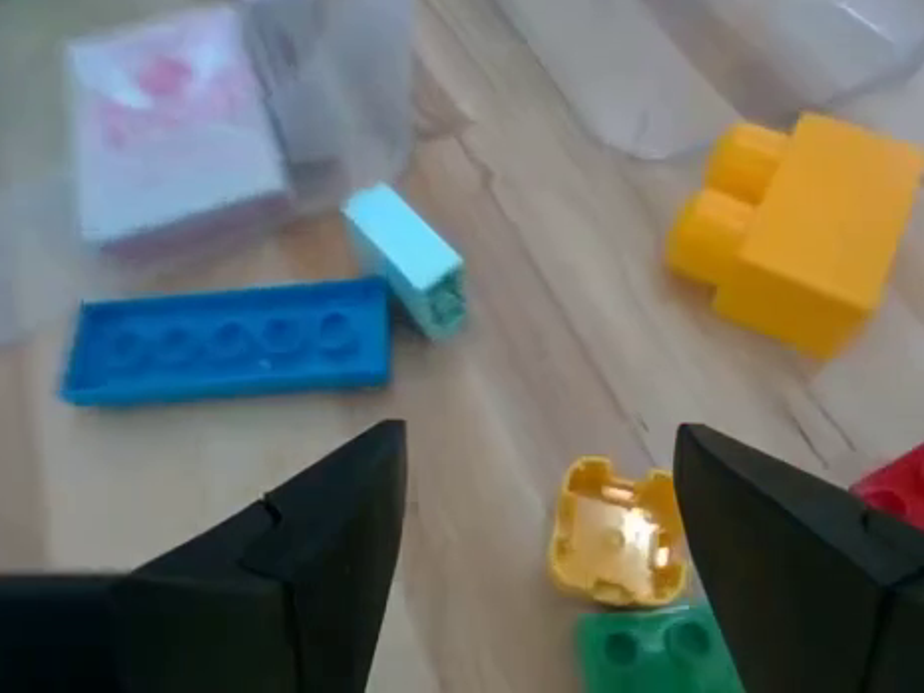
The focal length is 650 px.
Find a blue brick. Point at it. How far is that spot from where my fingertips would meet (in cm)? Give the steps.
Where the fingertips would meet: pixel (544, 446), depth ≈ 10.9 cm
Blue brick: pixel (267, 341), depth ≈ 19.7 cm
Ahead = object depth - fingertip depth = 19.7 - 10.9 = 8.8 cm
Right of the fingertips ≈ -7.6 cm
Down from the fingertips ≈ -1.7 cm
Distance = sqrt(ahead^2 + right^2 + down^2) = sqrt(8.8^2 + (-7.6)^2 + (-1.7)^2) = 11.8 cm
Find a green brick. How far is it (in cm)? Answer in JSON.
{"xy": [652, 652], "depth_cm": 14.4}
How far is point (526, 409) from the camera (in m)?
0.194
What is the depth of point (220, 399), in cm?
20.0
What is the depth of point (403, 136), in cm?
22.6
